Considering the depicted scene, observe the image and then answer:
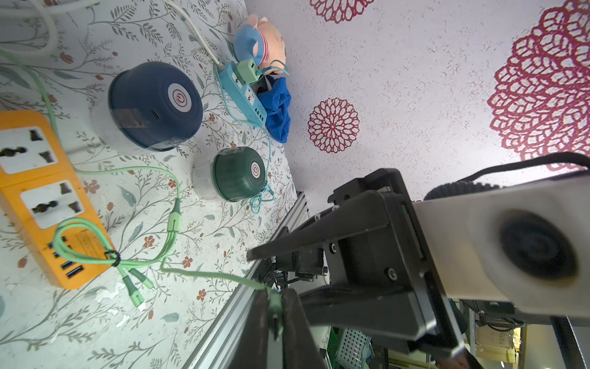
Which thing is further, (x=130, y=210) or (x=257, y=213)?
(x=257, y=213)

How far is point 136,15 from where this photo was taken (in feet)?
1.019

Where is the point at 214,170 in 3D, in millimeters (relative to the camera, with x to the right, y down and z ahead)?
(-106, -19, 333)

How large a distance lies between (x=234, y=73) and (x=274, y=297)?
47.1 cm

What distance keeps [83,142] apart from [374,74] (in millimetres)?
668

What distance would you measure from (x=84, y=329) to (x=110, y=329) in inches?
1.02

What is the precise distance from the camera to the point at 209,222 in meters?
0.381

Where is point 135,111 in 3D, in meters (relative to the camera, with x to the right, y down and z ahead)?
(-0.146, -0.068, 0.209)

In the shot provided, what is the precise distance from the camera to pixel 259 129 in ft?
1.850

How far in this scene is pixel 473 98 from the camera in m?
0.537

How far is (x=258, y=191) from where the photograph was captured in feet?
1.141

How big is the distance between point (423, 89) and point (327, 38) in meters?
0.306

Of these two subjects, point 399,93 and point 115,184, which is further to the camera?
point 399,93

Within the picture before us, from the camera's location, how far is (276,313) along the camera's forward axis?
0.077 metres

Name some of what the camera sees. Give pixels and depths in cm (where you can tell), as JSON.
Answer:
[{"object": "green cable plug", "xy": [275, 307]}, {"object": "navy grinder", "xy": [155, 105], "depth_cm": 21.0}]

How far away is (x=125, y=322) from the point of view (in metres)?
0.252

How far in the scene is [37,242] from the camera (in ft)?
0.587

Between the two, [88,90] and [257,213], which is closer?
[88,90]
